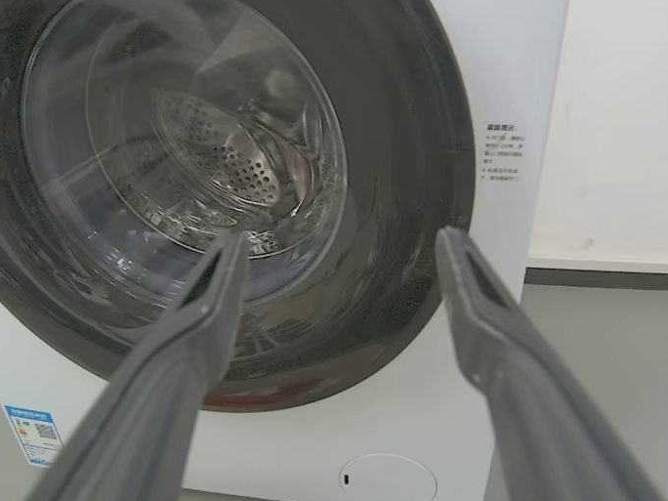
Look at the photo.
### Which one's further back, point (45, 16) or point (40, 311)?
point (40, 311)

### How far off is point (140, 259) from whoever took this picture (centimeters)? Leave out the unit.
51.8

### What's the z-distance of point (51, 151) from the camera (centimeters)? Leave out the unit.
45.9

